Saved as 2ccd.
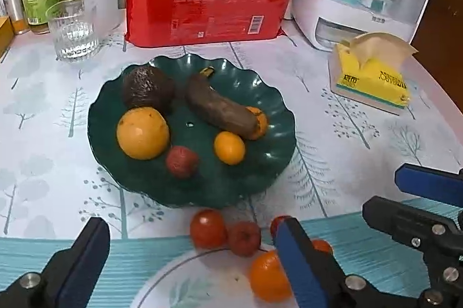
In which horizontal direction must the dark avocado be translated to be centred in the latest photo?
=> right
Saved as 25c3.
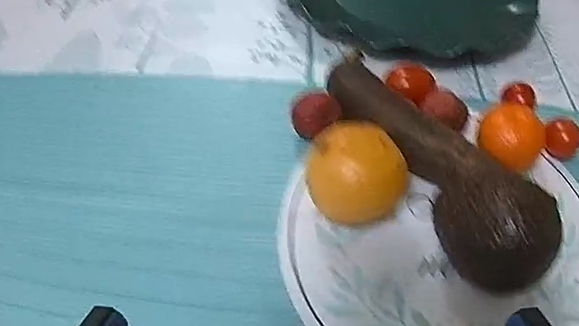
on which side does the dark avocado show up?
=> right
